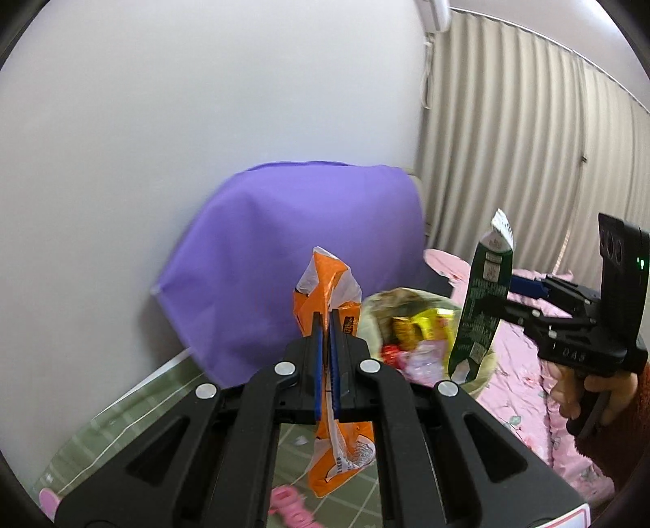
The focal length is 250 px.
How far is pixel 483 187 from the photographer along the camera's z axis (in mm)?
1557

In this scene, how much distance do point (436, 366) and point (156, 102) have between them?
0.481 m

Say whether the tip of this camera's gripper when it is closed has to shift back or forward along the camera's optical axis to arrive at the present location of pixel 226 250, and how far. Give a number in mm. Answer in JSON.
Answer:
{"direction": "forward", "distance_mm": 150}

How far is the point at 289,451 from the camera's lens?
239 mm

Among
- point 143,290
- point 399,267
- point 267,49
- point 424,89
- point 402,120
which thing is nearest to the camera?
point 143,290

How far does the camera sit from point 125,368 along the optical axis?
0.221 meters

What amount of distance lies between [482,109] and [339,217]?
1.800 metres

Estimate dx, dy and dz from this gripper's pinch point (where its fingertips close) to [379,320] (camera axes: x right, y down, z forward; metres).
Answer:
(0.087, 0.054, 0.230)

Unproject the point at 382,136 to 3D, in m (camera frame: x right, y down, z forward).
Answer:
(0.221, -0.457, 0.822)

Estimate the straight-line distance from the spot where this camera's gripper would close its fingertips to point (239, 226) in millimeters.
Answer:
203

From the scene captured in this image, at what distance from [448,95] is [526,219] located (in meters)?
1.123

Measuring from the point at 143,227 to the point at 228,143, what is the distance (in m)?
0.152

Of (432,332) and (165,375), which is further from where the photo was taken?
(432,332)

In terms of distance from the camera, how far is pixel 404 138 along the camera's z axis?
117.1cm

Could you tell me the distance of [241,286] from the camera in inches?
11.92

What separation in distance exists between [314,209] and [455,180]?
1720mm

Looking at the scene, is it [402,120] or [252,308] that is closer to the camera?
[252,308]

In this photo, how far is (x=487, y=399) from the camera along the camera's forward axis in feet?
1.944

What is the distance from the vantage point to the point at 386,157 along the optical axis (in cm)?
94.0

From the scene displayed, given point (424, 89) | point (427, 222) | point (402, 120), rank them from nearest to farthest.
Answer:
1. point (402, 120)
2. point (424, 89)
3. point (427, 222)

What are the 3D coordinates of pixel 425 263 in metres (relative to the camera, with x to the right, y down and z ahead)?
(0.500, 0.012, 1.142)

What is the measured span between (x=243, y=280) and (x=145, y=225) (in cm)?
14.0

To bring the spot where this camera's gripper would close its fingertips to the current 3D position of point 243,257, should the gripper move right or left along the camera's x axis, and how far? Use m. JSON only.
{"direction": "left", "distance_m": 0.097}

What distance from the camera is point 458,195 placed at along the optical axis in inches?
66.39

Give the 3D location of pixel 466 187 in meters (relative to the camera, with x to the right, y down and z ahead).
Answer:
(1.107, -0.567, 1.633)

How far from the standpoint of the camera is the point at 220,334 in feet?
0.913

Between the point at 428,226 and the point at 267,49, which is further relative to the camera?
the point at 428,226
